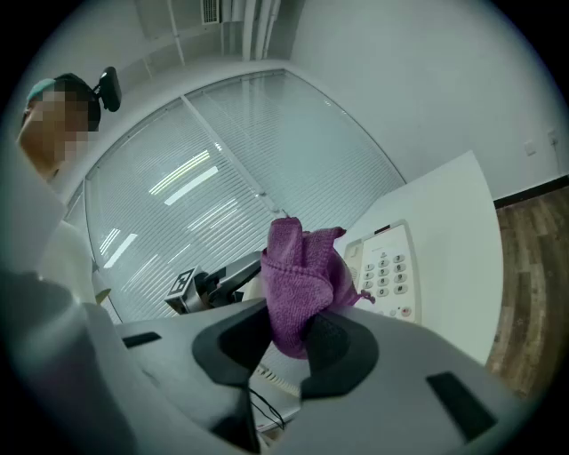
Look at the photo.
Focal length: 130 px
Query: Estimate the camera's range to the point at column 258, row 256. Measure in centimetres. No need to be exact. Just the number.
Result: 19
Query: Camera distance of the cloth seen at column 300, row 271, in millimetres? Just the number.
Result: 76
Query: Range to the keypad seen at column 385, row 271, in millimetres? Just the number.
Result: 192
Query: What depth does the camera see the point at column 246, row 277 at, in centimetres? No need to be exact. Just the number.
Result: 18
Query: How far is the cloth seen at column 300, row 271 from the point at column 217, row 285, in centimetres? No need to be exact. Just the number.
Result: 16
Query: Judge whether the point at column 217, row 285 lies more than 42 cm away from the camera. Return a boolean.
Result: False
